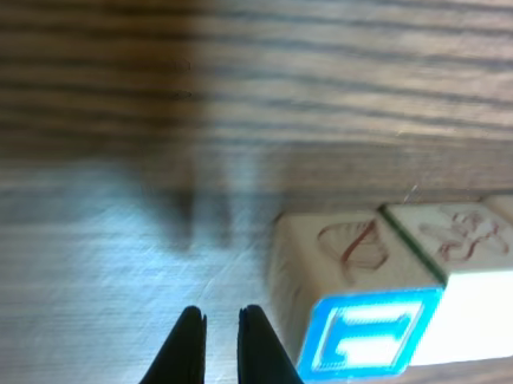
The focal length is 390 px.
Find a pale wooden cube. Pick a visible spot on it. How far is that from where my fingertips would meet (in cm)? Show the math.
Where the fingertips would meet: pixel (212, 327), depth: about 9.5 cm
Pale wooden cube: pixel (500, 273), depth: about 8.4 cm
Forward = object depth - fingertip depth = 8.4 - 9.5 = -1.1 cm
Right of the fingertips: about 6.4 cm
Down from the fingertips: about -1.6 cm
Distance = sqrt(forward^2 + right^2 + down^2) = sqrt((-1.1)^2 + 6.4^2 + (-1.6)^2) = 6.7 cm
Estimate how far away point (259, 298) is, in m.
0.120
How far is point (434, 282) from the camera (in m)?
0.083
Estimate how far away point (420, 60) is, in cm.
8.6
